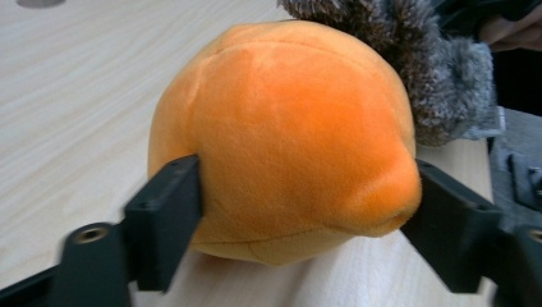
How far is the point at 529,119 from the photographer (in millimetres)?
1423

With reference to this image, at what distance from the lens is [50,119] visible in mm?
211

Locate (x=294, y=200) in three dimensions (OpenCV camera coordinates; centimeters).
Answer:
(0.6, 1.3, 7.6)

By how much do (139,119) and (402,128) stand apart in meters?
0.202

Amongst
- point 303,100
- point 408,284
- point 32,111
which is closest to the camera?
point 303,100

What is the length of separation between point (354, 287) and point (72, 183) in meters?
0.184

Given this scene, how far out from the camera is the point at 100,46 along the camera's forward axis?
28.4cm

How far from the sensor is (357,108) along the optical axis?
7.3 centimetres

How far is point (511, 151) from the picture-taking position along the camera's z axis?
4.069ft

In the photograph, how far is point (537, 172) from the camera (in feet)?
3.789

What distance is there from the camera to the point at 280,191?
7.7 cm

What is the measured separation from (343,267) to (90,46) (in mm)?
312

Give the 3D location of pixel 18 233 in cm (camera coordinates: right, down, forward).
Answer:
(-14.0, 4.4, 15.3)

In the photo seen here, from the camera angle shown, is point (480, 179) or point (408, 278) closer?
point (408, 278)

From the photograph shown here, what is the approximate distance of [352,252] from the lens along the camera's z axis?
167 mm

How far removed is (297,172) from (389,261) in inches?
4.95

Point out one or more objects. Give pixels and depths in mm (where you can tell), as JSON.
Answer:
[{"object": "ball", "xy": [285, 137], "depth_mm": 74}, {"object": "sock", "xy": [422, 82]}]

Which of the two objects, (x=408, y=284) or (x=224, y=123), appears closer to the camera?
(x=224, y=123)
